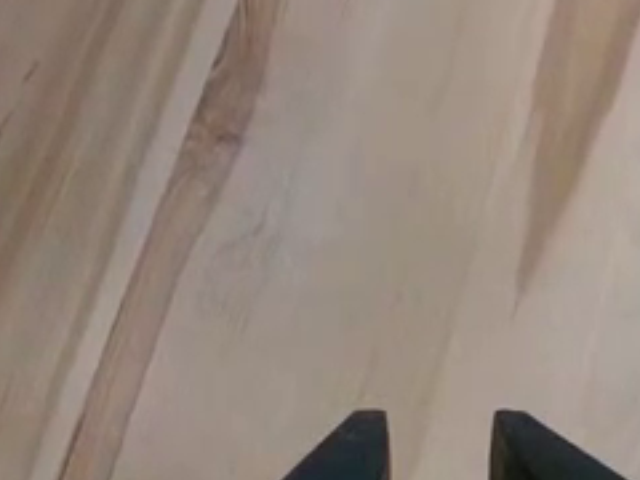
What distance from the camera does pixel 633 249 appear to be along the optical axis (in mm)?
262

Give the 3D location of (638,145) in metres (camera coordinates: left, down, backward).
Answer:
(-0.102, -0.030, -0.274)

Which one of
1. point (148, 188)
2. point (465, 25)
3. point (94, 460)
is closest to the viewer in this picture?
point (94, 460)

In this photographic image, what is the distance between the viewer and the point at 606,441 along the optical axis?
243mm

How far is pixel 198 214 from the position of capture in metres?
0.243

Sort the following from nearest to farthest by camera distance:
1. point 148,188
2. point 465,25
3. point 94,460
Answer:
1. point 94,460
2. point 148,188
3. point 465,25

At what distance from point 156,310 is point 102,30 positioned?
0.083 m

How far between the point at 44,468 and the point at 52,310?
40 mm

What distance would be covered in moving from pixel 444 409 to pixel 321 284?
49 mm

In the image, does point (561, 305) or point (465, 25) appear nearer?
point (561, 305)

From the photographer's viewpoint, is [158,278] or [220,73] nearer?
[158,278]

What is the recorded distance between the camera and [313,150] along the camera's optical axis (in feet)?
0.835

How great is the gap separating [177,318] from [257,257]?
0.028 metres

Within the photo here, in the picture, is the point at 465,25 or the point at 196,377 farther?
the point at 465,25

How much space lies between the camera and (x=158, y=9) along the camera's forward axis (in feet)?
0.852

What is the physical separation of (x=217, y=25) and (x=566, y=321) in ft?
0.444

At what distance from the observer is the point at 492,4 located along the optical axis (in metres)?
0.280

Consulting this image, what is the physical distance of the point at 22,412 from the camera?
0.220 meters

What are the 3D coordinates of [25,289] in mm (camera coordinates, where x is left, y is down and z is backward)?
(76, 13, -229)

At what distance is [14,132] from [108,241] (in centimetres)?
3.9

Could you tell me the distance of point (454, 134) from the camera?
264mm

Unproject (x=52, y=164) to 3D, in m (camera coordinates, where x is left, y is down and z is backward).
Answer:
(0.072, -0.020, -0.240)

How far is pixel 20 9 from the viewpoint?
0.252m
